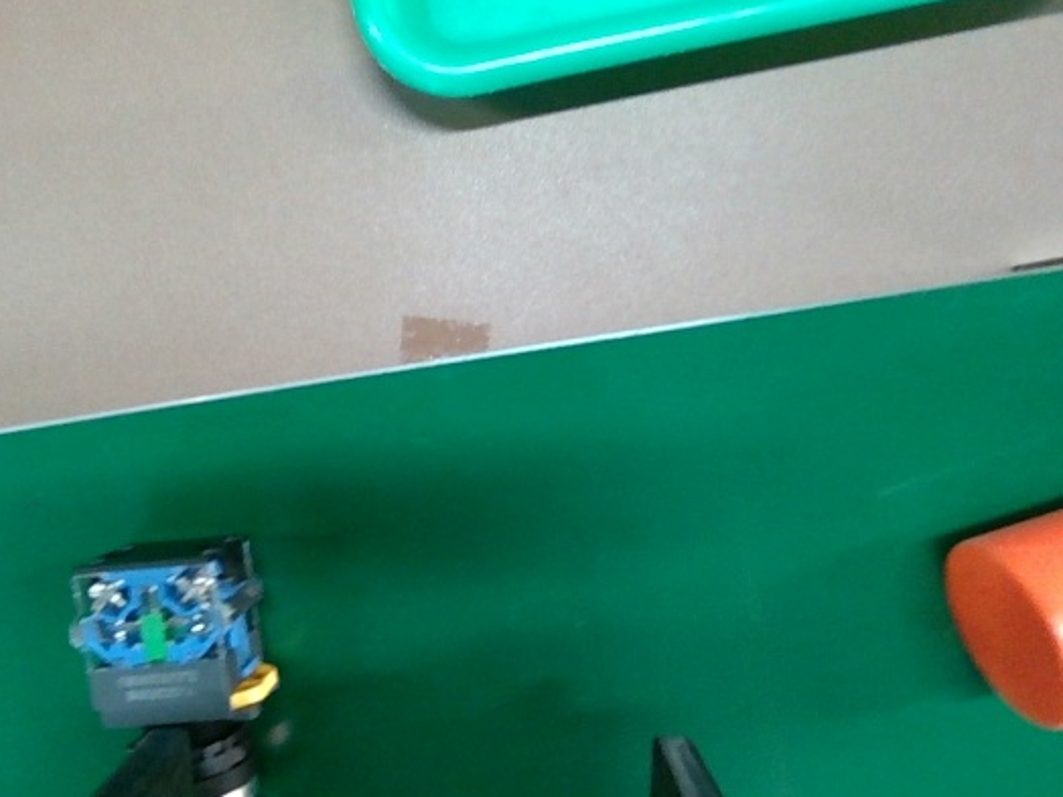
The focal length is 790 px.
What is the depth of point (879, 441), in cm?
19.6
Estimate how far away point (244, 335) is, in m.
0.264
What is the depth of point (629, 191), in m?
0.254
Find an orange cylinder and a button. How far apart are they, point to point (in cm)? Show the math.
Orange cylinder: at (1045, 629), depth: about 17.1 cm
Button: at (167, 641), depth: about 18.1 cm
Offset in the image plane: about 19.7 cm
Depth offset = 18.1 - 17.1 = 1.0 cm
Total distance = sqrt(offset in the image plane^2 + depth offset^2) = sqrt(19.7^2 + 1.0^2) = 19.7 cm
